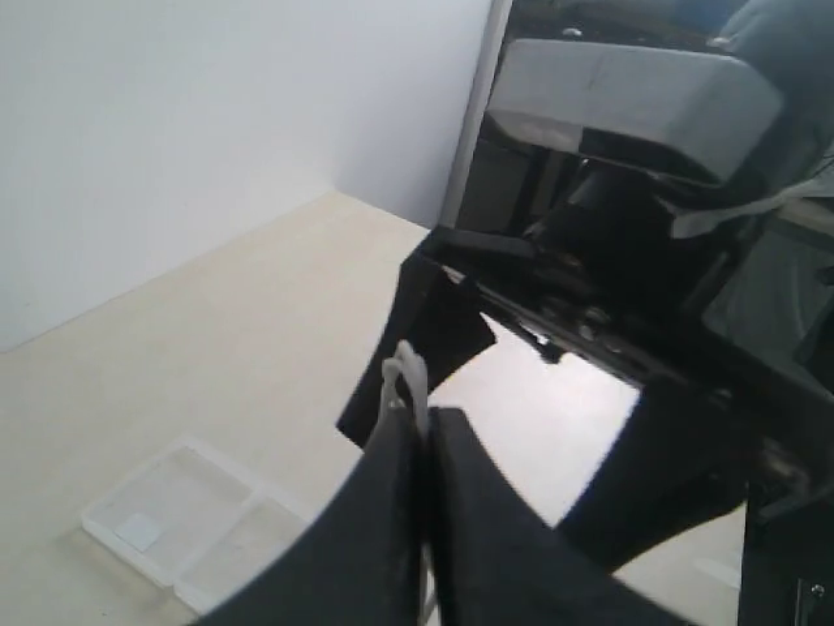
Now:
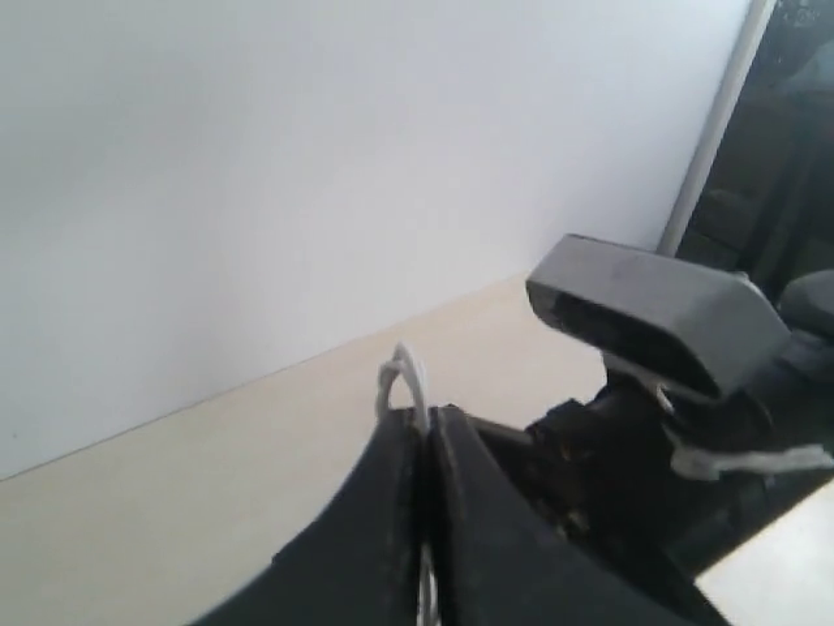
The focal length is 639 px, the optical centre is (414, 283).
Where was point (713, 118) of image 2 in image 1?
[489, 25]
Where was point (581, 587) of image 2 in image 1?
on the gripper
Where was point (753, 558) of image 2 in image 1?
[541, 426]
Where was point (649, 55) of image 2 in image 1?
out of view
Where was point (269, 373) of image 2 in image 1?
[36, 333]
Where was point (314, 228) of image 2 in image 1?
[61, 162]
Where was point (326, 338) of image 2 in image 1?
[103, 286]
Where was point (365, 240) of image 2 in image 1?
[130, 171]
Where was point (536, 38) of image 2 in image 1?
out of view
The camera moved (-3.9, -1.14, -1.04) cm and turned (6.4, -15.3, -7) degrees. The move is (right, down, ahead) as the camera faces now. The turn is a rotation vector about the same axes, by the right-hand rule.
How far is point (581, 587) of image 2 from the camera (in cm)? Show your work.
In image 1: it moves with the camera, so can't triangulate
Depth by eye ≈ 6.4 cm
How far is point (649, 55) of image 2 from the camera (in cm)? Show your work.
In image 1: out of view, so can't triangulate
Depth by eye ≈ 104.7 cm
